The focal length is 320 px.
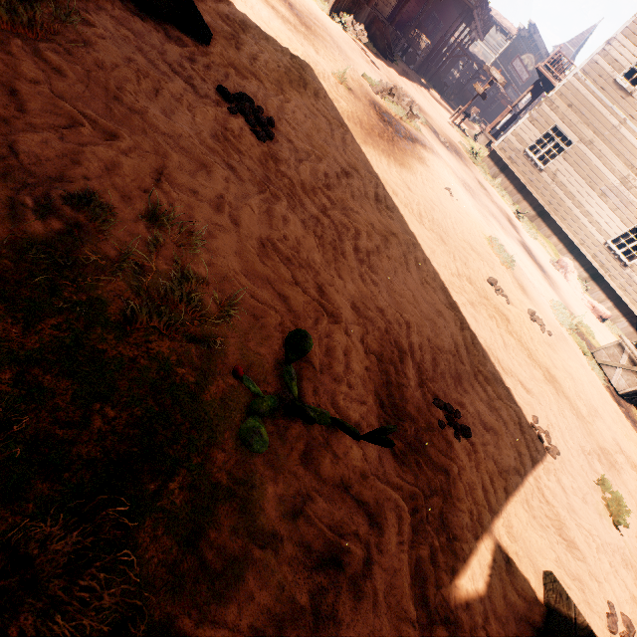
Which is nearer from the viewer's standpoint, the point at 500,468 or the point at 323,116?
the point at 500,468

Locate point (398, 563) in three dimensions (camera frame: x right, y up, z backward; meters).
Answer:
(0.44, -1.34, -1.74)

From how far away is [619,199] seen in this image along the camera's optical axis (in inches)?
567

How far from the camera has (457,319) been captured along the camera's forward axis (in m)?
4.51

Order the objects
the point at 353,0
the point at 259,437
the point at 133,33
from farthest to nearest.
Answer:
1. the point at 353,0
2. the point at 133,33
3. the point at 259,437

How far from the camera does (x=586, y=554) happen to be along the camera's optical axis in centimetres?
332

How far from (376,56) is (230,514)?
20122 mm

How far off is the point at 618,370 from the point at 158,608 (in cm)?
1103

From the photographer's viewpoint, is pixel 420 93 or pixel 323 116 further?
pixel 420 93

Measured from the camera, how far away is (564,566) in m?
3.00

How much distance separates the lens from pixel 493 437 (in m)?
3.49

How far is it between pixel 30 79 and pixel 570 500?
6.21 meters

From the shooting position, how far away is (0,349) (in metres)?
1.19

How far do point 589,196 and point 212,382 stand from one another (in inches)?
784

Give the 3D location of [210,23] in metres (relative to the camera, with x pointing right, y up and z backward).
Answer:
(-1.67, 4.57, -4.93)

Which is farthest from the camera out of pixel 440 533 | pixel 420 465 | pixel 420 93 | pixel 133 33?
pixel 420 93

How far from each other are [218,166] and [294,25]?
864 centimetres

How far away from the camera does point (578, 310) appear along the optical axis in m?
11.4

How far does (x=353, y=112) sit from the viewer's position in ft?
23.7

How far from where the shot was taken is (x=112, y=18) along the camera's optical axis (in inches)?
122

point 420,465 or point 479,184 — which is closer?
point 420,465

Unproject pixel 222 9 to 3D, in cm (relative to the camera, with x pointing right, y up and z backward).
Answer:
(-169, 543, -560)

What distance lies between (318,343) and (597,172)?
1926 centimetres
